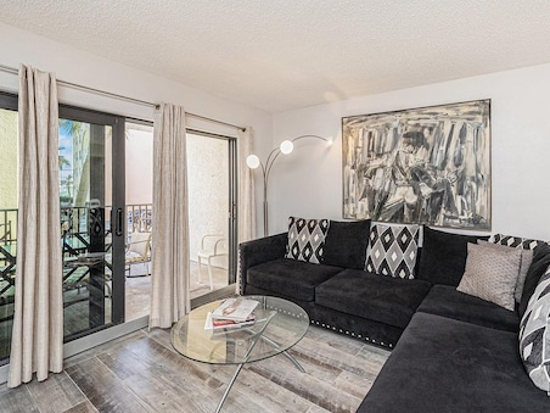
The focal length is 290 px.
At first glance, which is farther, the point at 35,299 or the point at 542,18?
the point at 35,299

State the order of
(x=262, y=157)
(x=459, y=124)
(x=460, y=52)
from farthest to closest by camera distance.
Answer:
(x=262, y=157) → (x=459, y=124) → (x=460, y=52)

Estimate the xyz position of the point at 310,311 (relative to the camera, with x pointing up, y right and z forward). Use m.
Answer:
(-0.97, 0.37, 2.78)

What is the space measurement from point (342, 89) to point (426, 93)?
91 centimetres

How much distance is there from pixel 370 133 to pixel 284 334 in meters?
2.38

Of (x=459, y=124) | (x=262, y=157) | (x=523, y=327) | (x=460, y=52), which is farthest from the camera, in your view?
(x=262, y=157)

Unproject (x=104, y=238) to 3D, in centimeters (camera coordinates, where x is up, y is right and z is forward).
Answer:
(-27, -151, 288)

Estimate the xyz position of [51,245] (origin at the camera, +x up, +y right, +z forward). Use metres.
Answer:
(-0.27, -1.61, 2.39)

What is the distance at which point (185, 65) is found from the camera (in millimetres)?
2709

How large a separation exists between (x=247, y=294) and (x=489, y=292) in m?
2.32

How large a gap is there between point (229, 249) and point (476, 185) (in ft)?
10.1

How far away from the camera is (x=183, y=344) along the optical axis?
191cm

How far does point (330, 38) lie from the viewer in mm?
2041

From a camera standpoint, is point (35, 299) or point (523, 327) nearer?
point (523, 327)

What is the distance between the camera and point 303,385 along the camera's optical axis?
204 centimetres

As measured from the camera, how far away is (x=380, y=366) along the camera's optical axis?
7.12 ft

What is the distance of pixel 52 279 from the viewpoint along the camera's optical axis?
242 centimetres

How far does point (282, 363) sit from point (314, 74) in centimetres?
257

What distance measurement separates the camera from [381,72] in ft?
8.52

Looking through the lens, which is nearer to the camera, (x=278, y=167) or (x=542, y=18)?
(x=542, y=18)

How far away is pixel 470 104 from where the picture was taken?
254 cm

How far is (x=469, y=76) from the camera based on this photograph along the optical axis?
2545mm

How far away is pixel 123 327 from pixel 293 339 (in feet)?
6.04
